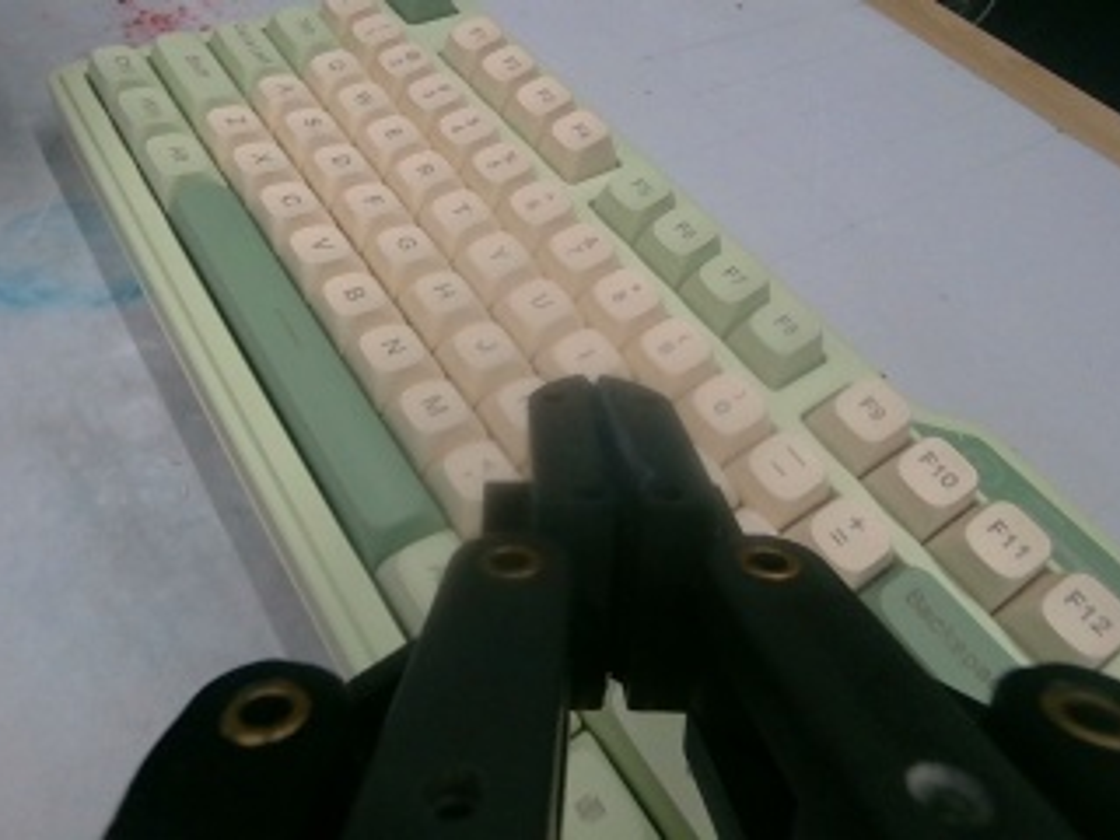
the green space bar aperture needed (centimeters): 1.7
proximity winner the green space bar vs the keyboard: green space bar
3D distance between the keyboard at x=414, y=250 and the green space bar at x=379, y=498 (centimeters): 7.1
